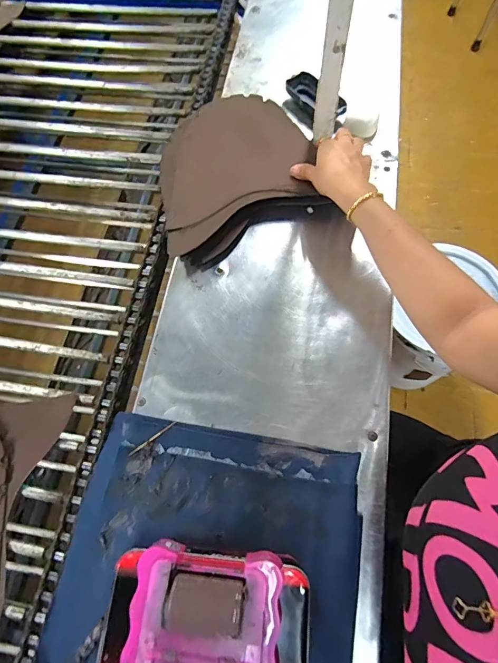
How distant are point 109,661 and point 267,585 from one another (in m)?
0.138

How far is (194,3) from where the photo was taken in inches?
31.86

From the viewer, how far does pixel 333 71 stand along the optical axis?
1.642 feet

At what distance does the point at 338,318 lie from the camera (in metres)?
0.505

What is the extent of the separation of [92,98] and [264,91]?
0.321 metres

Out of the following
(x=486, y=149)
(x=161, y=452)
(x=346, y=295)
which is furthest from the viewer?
(x=486, y=149)

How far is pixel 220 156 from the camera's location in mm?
570

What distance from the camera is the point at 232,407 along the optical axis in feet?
1.535

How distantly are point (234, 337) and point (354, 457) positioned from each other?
0.655 ft

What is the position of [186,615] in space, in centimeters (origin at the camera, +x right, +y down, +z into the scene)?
(-4.4, 20.1, 28.0)

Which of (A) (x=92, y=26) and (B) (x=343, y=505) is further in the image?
(A) (x=92, y=26)

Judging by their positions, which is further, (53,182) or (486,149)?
(486,149)

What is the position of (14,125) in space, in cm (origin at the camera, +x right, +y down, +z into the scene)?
(-42.5, -37.3, 71.7)

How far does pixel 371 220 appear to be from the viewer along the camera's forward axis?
0.447 m

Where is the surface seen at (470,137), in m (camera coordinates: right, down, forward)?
(0.877, -0.769, 1.568)

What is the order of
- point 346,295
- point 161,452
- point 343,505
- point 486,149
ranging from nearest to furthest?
point 343,505
point 161,452
point 346,295
point 486,149

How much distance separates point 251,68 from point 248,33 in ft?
0.311

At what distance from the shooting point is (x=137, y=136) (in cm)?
67.8

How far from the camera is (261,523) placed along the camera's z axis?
420mm

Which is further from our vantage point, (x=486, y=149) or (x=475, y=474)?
(x=486, y=149)

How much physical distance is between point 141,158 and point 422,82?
4.497ft

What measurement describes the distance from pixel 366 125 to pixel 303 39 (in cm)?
22.9

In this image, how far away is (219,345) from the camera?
499 mm
